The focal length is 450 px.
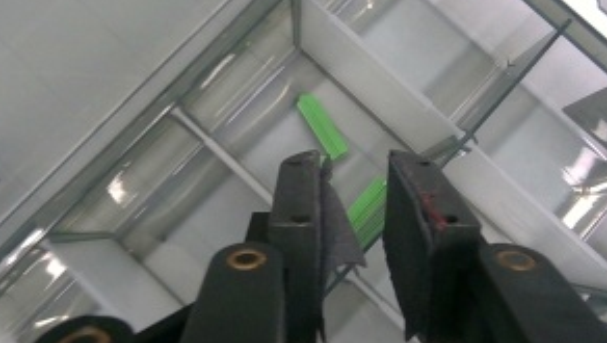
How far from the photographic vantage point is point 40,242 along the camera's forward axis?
4.65 inches

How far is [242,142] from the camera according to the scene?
162 millimetres

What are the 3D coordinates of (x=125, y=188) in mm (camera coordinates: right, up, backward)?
(-63, -6, -160)

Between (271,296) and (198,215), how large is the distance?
3.98 inches

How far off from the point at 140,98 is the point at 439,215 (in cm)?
12.3

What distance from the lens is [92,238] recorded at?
143mm

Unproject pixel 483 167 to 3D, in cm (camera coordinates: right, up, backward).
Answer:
(5.1, 0.1, -12.6)

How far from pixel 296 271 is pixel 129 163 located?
103 millimetres

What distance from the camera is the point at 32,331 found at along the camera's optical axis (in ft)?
0.51

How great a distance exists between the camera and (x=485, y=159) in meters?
0.12

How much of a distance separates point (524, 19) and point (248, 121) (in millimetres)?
97

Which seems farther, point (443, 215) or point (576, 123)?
point (576, 123)

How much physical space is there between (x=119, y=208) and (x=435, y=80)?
0.12 m

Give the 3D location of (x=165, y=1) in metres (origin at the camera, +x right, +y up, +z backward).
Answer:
(-0.051, 0.063, -0.167)

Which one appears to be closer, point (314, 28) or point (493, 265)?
point (493, 265)

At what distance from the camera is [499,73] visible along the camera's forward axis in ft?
0.54

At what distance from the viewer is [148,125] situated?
125mm

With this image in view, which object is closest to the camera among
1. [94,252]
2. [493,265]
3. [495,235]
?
[493,265]

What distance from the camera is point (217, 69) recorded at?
0.537 feet

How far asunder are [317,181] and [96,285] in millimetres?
66

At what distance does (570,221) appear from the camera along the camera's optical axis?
0.16 meters

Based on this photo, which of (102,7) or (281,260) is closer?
(281,260)

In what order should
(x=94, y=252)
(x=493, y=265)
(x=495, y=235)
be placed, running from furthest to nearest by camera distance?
1. (x=495, y=235)
2. (x=94, y=252)
3. (x=493, y=265)
